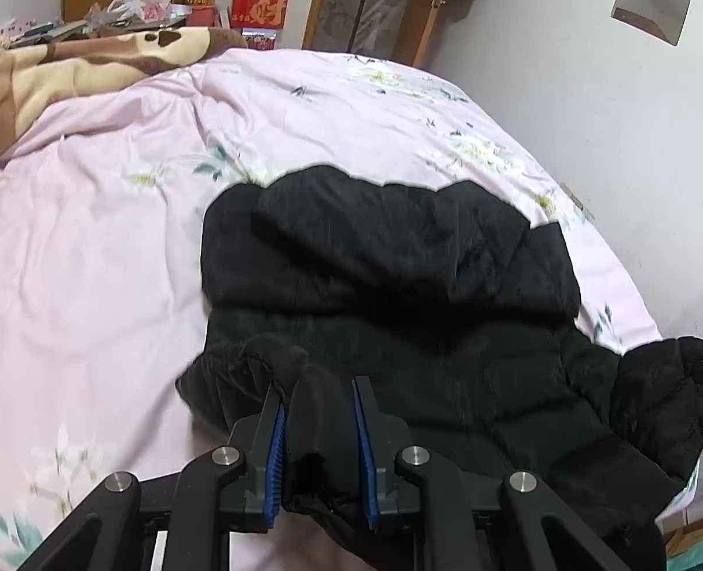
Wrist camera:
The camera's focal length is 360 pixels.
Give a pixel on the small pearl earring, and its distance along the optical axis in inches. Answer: I'd need a view that shows the small pearl earring, and this one doesn't.
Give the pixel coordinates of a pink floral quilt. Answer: (66, 266)
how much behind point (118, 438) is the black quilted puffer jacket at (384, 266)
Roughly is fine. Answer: 4 in.
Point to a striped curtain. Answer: This image doesn't seem to have a striped curtain in it.
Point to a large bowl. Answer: I don't see the large bowl anywhere in the frame.
